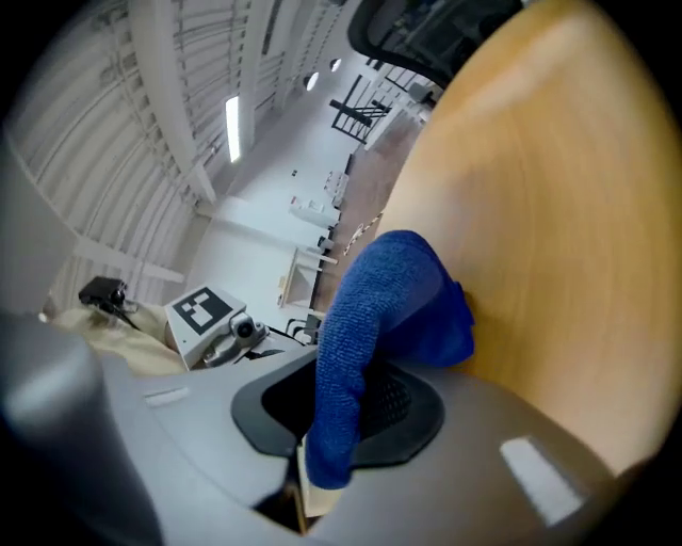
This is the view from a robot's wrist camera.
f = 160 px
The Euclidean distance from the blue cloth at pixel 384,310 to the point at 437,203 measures 146 millimetres.
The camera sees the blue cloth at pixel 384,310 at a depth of 78 millimetres.
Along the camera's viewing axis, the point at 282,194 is 3369 millimetres out.
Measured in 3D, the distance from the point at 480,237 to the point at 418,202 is 99 millimetres.
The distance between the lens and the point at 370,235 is 1977 millimetres.
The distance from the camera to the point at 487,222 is 99 millimetres.
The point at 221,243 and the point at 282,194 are 1709 millimetres apart.
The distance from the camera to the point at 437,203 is 154 millimetres.
